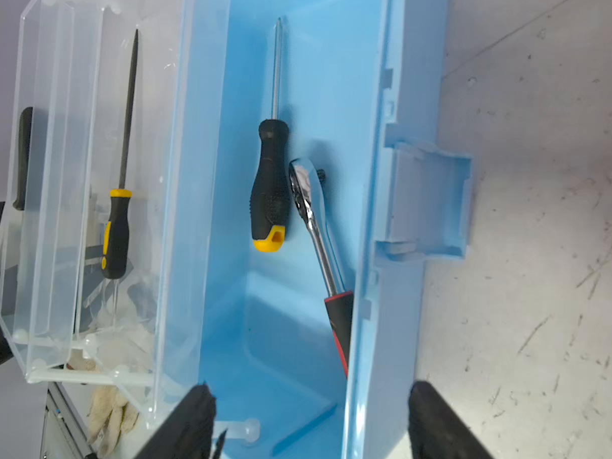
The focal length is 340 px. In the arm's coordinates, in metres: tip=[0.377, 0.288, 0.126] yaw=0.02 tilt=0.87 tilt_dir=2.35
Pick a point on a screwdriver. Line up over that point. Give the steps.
Screwdriver: pixel (271, 192)
Spot straight below the gripper: (370, 371)
Error right in the picture ≈ -0.096 m
Error up in the picture ≈ 0.078 m
Picture right, in the arm's axes = (cos(yaw), sin(yaw)) = (cos(0.02), sin(0.02)) = (1.000, 0.020)
Picture up, in the arm's axes = (-sin(yaw), cos(yaw)) = (-0.020, 1.000)
Move = error right · picture right + error up · picture up = -0.096 · (1.000, 0.020) + 0.078 · (-0.020, 1.000) = (-0.098, 0.076) m
New position = tip + move = (0.377, 0.288) + (-0.098, 0.076) = (0.279, 0.364) m
Length of the move = √((-0.098)² + 0.076²) = 0.124 m
Already lined up (within 0.02 m)? 0.124 ≥ 0.02, so no
